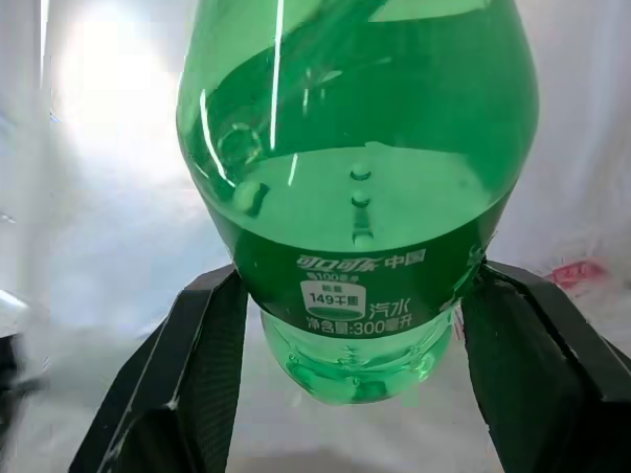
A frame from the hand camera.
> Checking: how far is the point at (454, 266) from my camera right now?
7 centimetres
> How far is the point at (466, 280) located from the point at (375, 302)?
2 centimetres
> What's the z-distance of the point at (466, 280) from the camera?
8 centimetres
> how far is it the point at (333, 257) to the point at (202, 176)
3 centimetres
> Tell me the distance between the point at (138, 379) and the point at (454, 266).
5 centimetres
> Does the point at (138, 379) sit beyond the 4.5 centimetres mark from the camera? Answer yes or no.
yes
